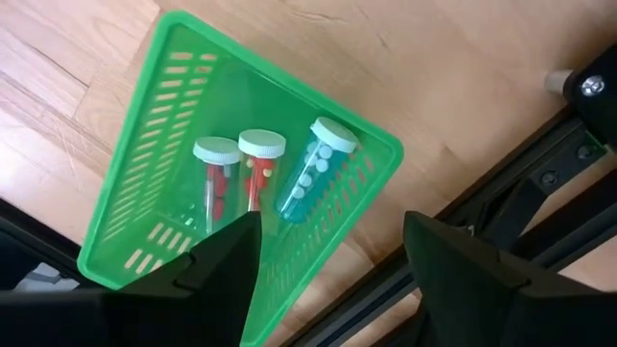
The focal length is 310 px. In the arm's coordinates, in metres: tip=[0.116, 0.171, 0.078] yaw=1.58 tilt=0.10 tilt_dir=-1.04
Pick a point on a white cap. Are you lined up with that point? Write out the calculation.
White cap: at (331, 131)
Spot straight below the gripper: (338, 149)
Offset right in the picture ≈ -0.004 m
Offset up in the picture ≈ 0.014 m
Picture right, in the arm's axes = (cos(yaw), sin(yaw)) = (cos(1.58), sin(1.58)) = (-0.009, 1.000)
Picture up, in the arm's axes = (-sin(yaw), cos(yaw)) = (-1.000, -0.009)
Move = offset right × picture right + offset up × picture up = -0.004 × (-0.009, 1.000) + 0.014 × (-1.000, -0.009) = (-0.014, -0.004) m
Target = tip + move = (0.116, 0.171) + (-0.014, -0.004) = (0.102, 0.167) m
Length of the move = √((-0.014)² + (-0.004)²) = 0.015 m
Lined up (within 0.02 m)? 0.015 < 0.02, so yes
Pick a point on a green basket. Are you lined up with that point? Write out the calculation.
Green basket: at (213, 92)
Spot straight below the gripper: (338, 149)
Offset right in the picture ≈ -0.074 m
Offset up in the picture ≈ 0.030 m
Picture right, in the arm's axes = (cos(yaw), sin(yaw)) = (cos(1.58), sin(1.58)) = (-0.009, 1.000)
Picture up, in the arm's axes = (-sin(yaw), cos(yaw)) = (-1.000, -0.009)
Move = offset right × picture right + offset up × picture up = -0.074 × (-0.009, 1.000) + 0.030 × (-1.000, -0.009) = (-0.029, -0.074) m
Target = tip + move = (0.116, 0.171) + (-0.029, -0.074) = (0.087, 0.097) m
Length of the move = √((-0.029)² + (-0.074)²) = 0.079 m
Lined up (within 0.02 m)? 0.079 ≥ 0.02, so no
